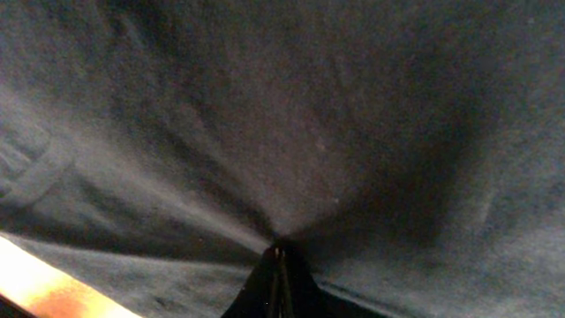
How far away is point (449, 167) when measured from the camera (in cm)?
6.5

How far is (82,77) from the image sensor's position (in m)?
0.10

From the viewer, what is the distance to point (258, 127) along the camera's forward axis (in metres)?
0.08

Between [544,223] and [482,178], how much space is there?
0.02 m

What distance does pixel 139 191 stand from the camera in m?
0.12

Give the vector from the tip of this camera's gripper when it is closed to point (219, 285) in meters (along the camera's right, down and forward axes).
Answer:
(-0.027, 0.023, 0.034)

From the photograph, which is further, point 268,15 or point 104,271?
point 104,271

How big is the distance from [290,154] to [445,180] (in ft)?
0.13

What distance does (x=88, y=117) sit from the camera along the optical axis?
10.8 cm

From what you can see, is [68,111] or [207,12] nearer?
[207,12]

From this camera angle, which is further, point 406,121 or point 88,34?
point 88,34

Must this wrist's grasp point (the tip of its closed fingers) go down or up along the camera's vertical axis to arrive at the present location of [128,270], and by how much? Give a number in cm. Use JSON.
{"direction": "down", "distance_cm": 2.7}

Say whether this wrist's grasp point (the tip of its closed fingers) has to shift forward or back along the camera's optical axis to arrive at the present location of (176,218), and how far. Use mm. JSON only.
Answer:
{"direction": "forward", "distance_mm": 24}

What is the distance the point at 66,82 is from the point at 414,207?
0.409 feet

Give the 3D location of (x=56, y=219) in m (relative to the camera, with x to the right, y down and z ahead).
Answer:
(-0.130, 0.036, 0.165)

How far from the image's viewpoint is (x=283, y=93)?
2.91 inches

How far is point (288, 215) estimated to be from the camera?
92 millimetres

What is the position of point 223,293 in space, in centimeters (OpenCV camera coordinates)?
(-2.6, 6.2, 13.0)

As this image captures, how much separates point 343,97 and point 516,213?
0.152 feet

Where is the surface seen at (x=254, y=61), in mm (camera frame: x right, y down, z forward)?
(-6, -24, 73)

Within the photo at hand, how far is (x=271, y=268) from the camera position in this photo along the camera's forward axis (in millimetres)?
77

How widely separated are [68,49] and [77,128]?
0.03 metres

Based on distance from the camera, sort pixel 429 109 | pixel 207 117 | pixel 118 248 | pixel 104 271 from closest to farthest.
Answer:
1. pixel 429 109
2. pixel 207 117
3. pixel 118 248
4. pixel 104 271

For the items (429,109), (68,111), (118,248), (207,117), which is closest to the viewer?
(429,109)

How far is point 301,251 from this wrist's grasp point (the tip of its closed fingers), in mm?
8

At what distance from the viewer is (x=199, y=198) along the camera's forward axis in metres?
0.10

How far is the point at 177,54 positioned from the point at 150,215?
0.253ft
